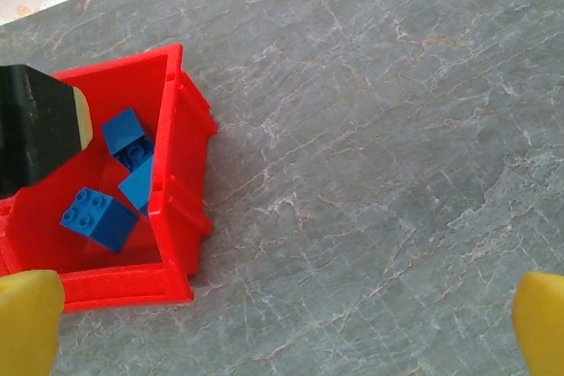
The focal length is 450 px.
1. If the camera were level and pointing due south, would the blue brick at <98, 217> be toward the west or east?
east
2. Gust hitting the blue brick at <98, 217> on its centre-facing side: would it move left or right in the photo?
left
